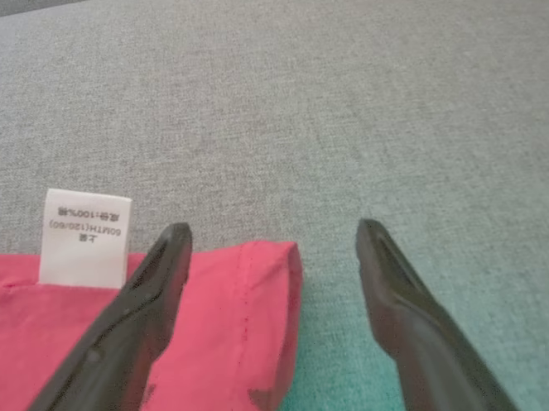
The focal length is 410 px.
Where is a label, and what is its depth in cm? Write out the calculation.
Pixel: (84, 238)
Edge pixels: (41, 235), (128, 242)
Span in the image = sqrt((128 - 41)^2 + (242 - 235)^2) = 87 px
True span: about 2.6 cm
Distance = focal length * true span / span in the image = 410 * 2.6 / 87 = 12.3 cm
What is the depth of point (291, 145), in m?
0.173
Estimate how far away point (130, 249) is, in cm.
14.9
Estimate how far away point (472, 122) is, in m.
0.176
